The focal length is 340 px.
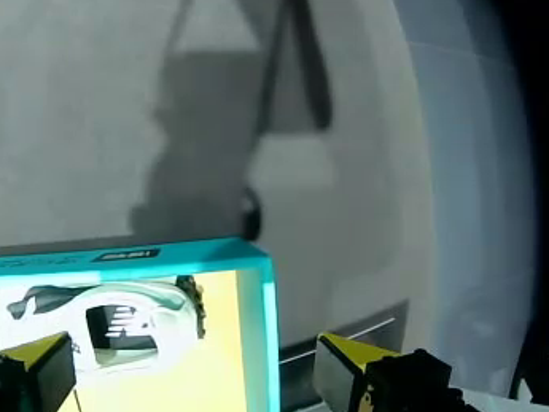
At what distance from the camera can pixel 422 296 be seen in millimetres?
432

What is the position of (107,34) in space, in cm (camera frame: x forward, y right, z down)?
(32.1, -18.5, -20.5)

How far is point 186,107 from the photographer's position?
347 millimetres

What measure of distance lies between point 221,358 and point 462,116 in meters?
0.481

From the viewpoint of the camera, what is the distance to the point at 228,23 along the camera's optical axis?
358 mm

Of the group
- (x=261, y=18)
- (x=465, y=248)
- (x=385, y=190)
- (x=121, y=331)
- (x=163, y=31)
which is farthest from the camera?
(x=465, y=248)

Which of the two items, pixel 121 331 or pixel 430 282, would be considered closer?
pixel 121 331

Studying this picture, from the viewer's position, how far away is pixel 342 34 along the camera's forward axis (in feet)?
1.301

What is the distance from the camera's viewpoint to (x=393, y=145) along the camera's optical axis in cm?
41.5

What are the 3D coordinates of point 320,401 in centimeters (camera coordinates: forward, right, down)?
(39.2, 7.2, 25.6)

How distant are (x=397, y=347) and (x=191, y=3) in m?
0.520

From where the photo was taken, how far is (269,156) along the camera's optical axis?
371 millimetres

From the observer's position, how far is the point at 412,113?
0.424 m

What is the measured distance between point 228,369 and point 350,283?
179 millimetres

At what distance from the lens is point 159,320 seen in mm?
240

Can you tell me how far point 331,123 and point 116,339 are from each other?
33.5cm

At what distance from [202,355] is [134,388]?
0.095 metres

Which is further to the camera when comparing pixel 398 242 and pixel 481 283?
pixel 481 283

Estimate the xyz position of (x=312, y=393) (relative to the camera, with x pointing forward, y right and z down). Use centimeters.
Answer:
(39.0, 5.9, 24.2)

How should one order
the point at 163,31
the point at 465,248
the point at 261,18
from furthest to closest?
the point at 465,248 > the point at 261,18 > the point at 163,31

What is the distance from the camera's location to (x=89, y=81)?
31.8 cm

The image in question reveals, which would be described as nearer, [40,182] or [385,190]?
[40,182]

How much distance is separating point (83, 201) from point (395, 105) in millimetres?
400
